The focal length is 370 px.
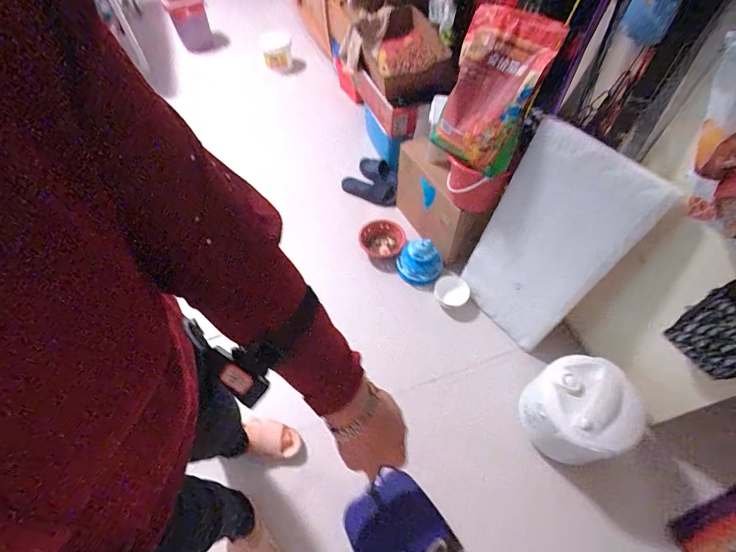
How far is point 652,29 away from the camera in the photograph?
2.500ft

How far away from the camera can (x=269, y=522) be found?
3.449 ft

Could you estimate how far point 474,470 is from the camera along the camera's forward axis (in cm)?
125.0

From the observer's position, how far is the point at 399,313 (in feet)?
5.01

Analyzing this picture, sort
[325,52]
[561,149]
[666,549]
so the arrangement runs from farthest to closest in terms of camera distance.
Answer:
[325,52] > [666,549] > [561,149]

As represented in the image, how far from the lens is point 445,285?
143.6 centimetres

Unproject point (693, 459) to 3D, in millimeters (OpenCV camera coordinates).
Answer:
(1072, 603, 1225)

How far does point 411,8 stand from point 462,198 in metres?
0.98

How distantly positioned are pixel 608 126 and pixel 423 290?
30.82 inches

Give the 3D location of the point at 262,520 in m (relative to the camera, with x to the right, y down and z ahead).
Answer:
(-0.297, 0.685, 1.045)

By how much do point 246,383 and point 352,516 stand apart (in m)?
0.81

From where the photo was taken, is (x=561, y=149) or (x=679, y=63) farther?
(x=561, y=149)

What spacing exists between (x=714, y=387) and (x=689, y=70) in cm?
73.8

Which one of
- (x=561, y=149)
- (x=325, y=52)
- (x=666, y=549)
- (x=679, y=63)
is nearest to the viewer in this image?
(x=679, y=63)

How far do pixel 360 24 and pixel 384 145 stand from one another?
1.924 ft

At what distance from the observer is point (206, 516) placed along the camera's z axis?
0.69m

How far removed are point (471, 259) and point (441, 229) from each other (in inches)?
6.35

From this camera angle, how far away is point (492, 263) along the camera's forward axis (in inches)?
53.14

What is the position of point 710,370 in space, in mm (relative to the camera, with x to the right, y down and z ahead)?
(765, 211, 832)

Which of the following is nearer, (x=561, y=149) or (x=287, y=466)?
(x=561, y=149)

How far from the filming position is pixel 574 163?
941 mm

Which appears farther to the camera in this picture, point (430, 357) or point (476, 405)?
point (430, 357)

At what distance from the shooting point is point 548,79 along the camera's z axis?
113.9 cm
